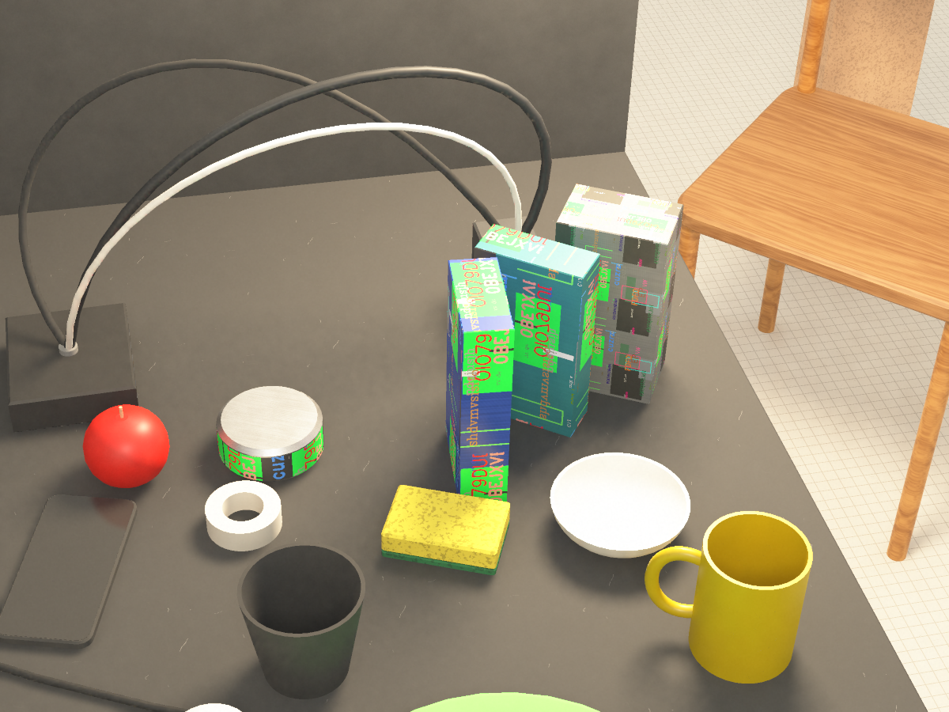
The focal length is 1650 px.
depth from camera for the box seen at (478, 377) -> 1.22 meters.
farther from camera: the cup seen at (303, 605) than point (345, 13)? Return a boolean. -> False
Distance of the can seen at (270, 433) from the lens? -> 1.31 meters.
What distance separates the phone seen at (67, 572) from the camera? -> 1.23 meters.
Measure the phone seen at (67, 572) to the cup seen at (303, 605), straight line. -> 0.19 meters.
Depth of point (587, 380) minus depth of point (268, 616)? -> 0.20 meters.
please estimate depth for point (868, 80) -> 2.73 meters.
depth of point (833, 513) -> 2.45 meters.
